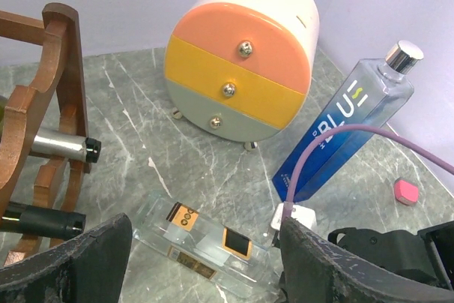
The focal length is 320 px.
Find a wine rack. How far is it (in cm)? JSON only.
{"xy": [52, 33], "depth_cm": 29.3}
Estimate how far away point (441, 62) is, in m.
0.71
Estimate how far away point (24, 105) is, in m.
0.24
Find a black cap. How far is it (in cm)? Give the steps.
Location: (91, 144)
Edge pixels: (92, 139), (92, 163)
Size in the image = 163 - 139 = 24 px
True size ≈ 2.7 cm
Distance from the camera = focal length * true size / size in the image = 320 * 2.7 / 24 = 36.0 cm
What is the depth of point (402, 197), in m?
0.66
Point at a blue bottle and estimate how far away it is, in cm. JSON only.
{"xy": [374, 93], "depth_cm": 38.1}
